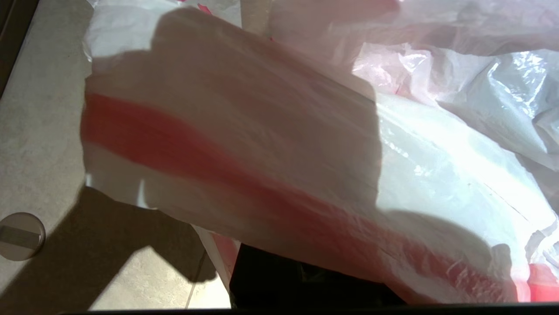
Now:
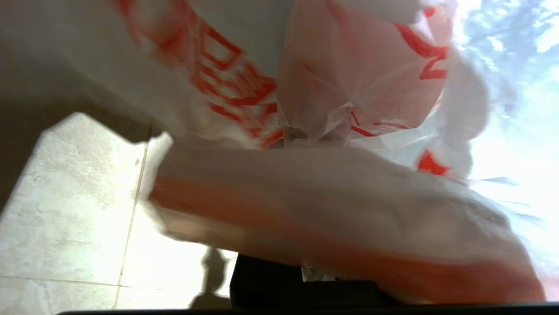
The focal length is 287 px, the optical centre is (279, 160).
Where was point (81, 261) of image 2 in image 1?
out of view
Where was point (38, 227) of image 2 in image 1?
out of view
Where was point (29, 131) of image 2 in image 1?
[106, 245]
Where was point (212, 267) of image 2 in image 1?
out of view
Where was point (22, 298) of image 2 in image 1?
out of view
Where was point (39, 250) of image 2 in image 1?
out of view
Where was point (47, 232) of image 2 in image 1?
out of view
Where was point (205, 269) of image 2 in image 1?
out of view
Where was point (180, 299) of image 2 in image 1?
out of view
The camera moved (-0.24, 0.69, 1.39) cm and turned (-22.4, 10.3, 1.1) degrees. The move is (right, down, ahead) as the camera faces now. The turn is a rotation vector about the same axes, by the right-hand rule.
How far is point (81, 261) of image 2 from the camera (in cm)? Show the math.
Match in image 1: out of view, so can't triangulate
Depth by eye ≈ 38.7 cm
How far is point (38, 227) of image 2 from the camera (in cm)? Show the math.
Match in image 1: out of view, so can't triangulate
Depth by eye ≈ 35.6 cm
